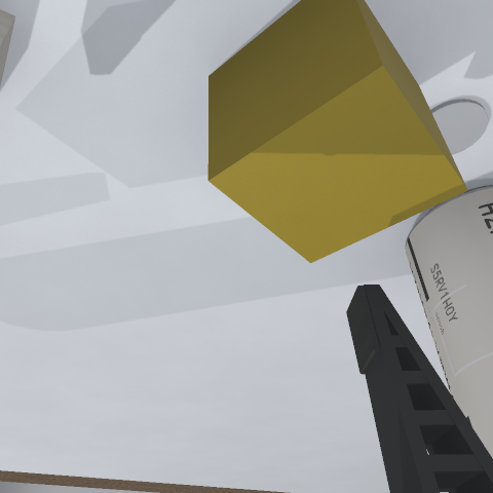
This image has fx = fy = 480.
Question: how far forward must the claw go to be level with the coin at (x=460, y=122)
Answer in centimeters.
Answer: 5 centimeters

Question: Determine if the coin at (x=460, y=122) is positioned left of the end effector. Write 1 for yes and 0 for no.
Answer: 0

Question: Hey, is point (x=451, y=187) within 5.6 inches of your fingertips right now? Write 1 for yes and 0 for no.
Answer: 1

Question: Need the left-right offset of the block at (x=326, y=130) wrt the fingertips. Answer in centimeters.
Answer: right 3 centimeters

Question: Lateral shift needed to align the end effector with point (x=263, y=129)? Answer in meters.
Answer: right 0.02 meters

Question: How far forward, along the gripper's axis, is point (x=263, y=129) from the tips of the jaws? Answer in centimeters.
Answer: 2 centimeters

